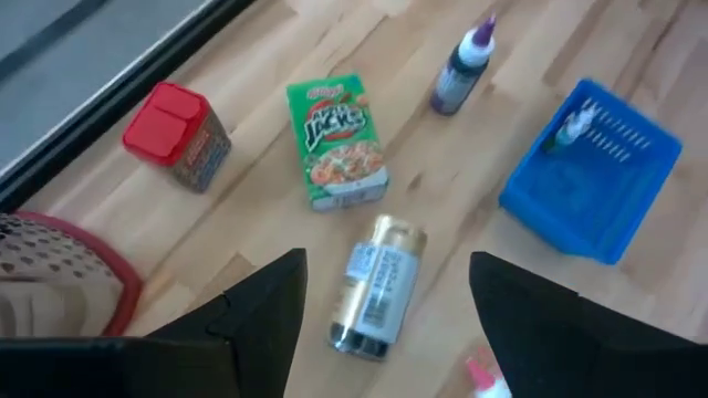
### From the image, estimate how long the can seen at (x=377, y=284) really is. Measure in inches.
about 4.3 in

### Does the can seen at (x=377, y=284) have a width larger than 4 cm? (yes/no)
yes

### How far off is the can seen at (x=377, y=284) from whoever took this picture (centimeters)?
about 27.9 cm

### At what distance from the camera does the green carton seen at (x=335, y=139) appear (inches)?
about 12.9 in

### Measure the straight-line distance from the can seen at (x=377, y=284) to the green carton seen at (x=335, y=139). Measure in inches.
about 5.3 in

